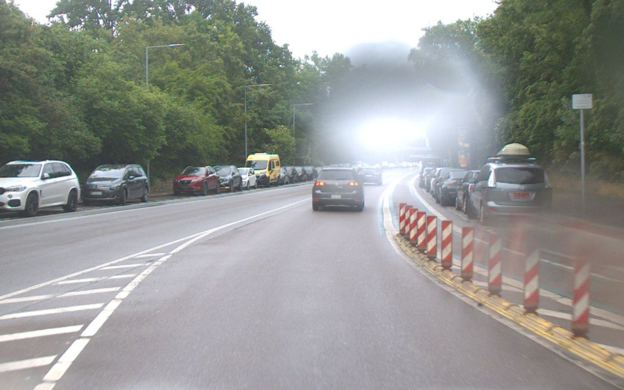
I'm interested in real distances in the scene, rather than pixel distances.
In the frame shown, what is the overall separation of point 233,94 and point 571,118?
33.3 m

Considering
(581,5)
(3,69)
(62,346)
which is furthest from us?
(581,5)

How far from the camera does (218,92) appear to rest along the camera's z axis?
5770cm

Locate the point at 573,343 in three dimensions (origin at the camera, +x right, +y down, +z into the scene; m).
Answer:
(2.17, 1.17, 6.45)

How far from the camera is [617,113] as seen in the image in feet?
88.2

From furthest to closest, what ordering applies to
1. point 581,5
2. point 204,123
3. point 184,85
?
point 184,85 → point 204,123 → point 581,5

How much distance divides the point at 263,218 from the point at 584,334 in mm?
15653

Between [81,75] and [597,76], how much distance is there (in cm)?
2656

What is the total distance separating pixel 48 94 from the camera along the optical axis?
1401 inches

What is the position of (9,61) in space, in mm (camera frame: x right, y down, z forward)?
(-11658, -4903, 29570)

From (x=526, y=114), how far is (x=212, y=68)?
2872 centimetres

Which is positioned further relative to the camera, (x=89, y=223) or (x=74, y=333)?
(x=89, y=223)

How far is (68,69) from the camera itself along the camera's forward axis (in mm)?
41578

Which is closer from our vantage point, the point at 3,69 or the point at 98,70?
the point at 3,69

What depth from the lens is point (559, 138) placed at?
3838cm

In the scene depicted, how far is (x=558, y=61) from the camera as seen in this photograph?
41.7 meters

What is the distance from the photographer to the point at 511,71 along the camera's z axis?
160 feet

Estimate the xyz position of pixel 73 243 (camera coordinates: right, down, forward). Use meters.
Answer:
(-4.79, 0.93, 15.55)

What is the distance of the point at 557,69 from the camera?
42.5 metres

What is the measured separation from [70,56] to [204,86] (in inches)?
659

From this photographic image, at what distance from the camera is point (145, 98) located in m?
39.7

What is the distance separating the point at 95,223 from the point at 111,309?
1329 centimetres

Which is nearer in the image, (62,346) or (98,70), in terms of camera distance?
(62,346)
